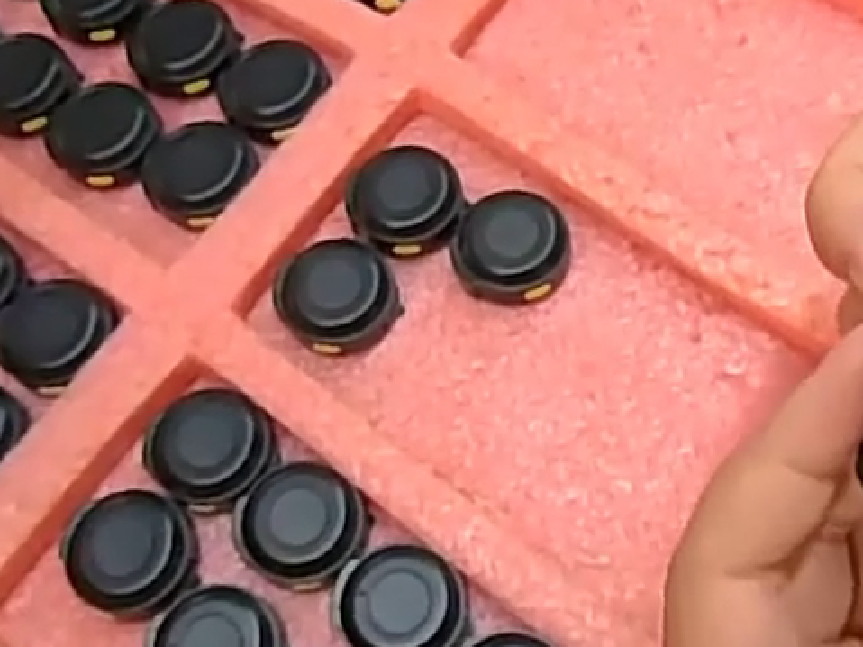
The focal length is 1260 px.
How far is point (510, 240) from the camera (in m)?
0.323
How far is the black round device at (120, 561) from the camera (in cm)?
30.1
